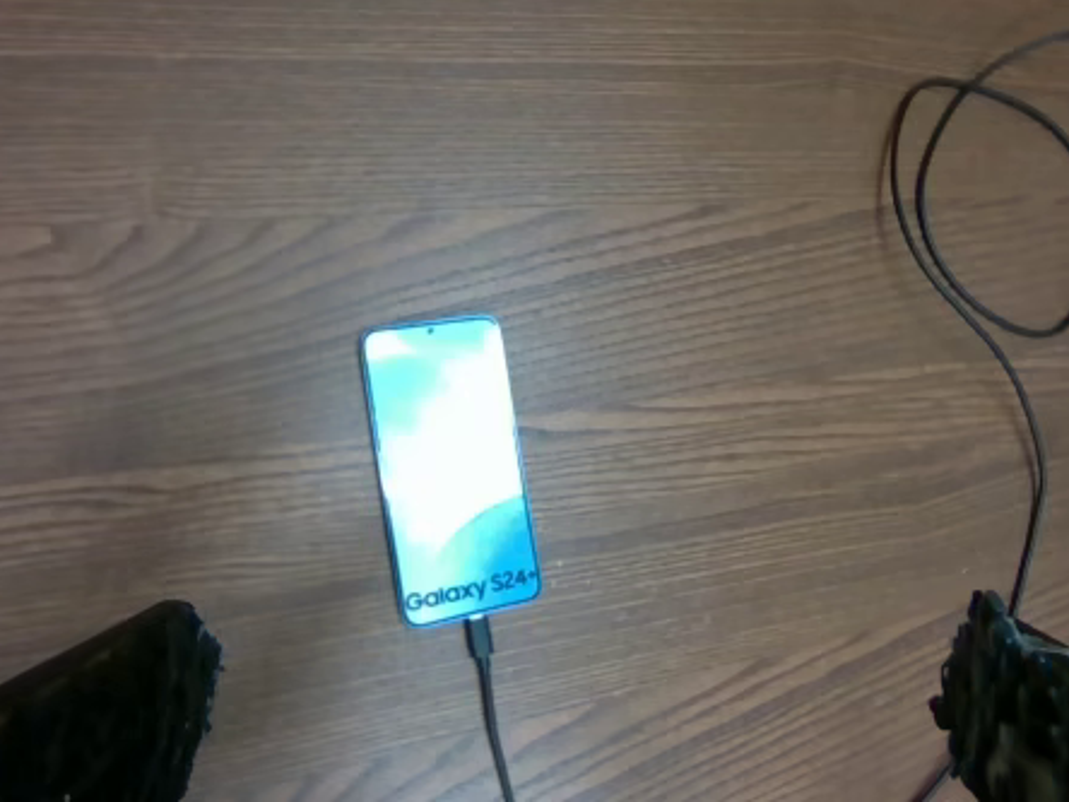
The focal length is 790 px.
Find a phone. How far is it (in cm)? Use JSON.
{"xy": [436, 372], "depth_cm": 42.4}
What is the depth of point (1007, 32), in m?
0.614
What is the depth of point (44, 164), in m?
0.383
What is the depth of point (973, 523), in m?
0.539
